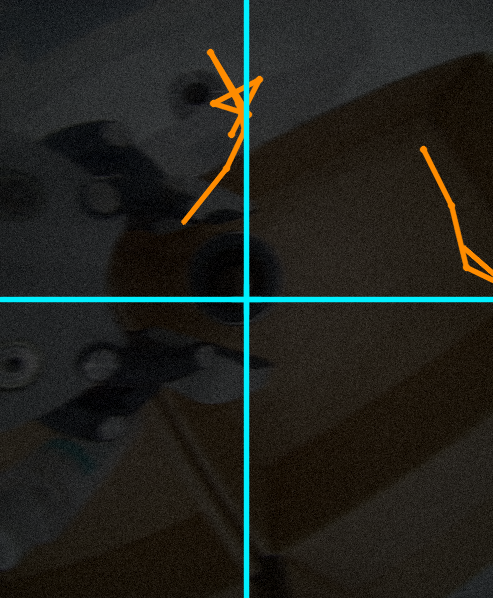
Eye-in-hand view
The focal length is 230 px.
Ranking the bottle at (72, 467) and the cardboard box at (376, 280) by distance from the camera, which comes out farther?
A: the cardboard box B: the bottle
A
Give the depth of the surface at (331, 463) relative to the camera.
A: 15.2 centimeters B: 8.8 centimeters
A
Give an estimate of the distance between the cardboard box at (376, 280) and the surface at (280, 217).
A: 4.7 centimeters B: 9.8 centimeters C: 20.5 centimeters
B
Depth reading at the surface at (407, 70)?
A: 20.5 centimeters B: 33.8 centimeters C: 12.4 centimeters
A
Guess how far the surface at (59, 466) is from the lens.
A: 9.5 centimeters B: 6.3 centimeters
A
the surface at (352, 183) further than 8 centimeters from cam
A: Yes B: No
A
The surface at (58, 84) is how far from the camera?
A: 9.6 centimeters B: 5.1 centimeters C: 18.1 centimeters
C
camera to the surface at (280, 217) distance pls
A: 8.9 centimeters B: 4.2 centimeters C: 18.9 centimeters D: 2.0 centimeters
C
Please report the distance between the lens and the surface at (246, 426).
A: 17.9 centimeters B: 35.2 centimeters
A
